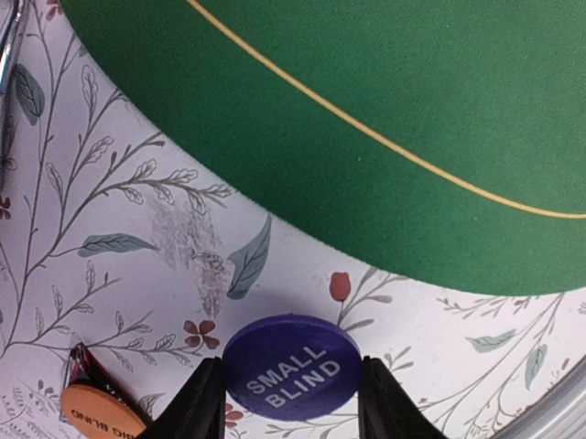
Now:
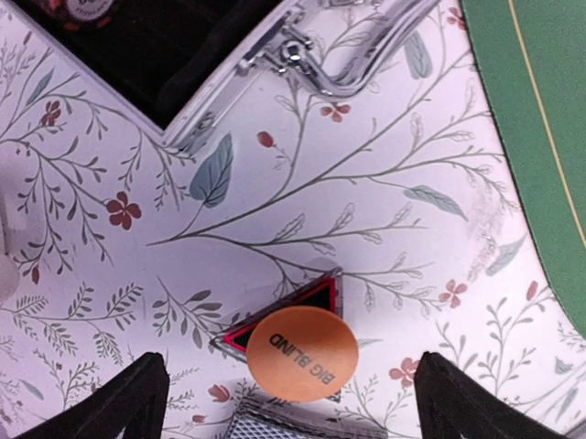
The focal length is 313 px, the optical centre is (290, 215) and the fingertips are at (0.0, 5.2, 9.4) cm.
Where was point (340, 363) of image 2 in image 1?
[129, 425]
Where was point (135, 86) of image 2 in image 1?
out of view
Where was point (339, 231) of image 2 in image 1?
[62, 312]
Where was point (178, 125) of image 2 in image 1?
out of view
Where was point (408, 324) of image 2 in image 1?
[177, 374]
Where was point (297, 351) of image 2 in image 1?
[93, 421]
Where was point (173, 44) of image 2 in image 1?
out of view
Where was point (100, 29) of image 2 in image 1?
out of view
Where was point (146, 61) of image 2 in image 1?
out of view
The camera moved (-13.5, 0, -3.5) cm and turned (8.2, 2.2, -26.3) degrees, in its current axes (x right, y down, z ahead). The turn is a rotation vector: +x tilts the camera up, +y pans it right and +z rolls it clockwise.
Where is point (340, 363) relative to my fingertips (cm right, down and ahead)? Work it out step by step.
In image 1: (129, 425)
Lens distortion: too large to triangulate
Depth by eye ≈ 12.4 cm
Right of the camera ≈ 2.2 cm
Down from the camera ≈ 6.4 cm
From the fingertips = (right, down, depth) − fingertips = (2.2, 6.4, 12.4) − (0.0, 5.2, 9.4) = (2.2, 1.2, 3.0) cm
Would the fingertips close on that exact spot? no
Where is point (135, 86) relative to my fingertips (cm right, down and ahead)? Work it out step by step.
In image 1: out of view, so can't triangulate
Depth by eye ≈ 10.0 cm
Right of the camera ≈ -5.8 cm
Down from the camera ≈ -4.8 cm
From the fingertips = (right, down, depth) − fingertips = (-5.8, -4.8, 10.0) − (0.0, 5.2, 9.4) = (-5.8, -10.0, 0.6) cm
Would the fingertips close on that exact spot? no
